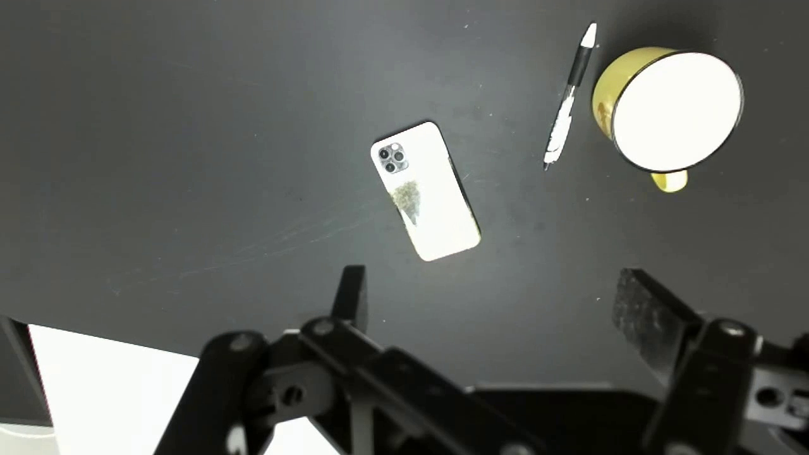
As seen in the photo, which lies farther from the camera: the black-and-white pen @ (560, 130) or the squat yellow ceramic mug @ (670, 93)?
black-and-white pen
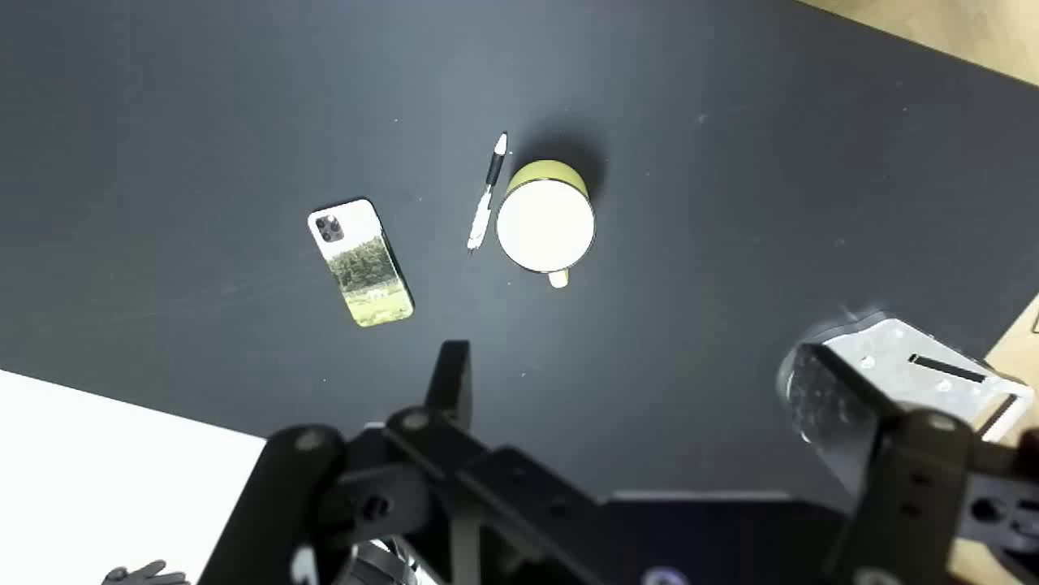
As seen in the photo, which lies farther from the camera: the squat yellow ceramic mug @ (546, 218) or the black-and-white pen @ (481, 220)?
black-and-white pen
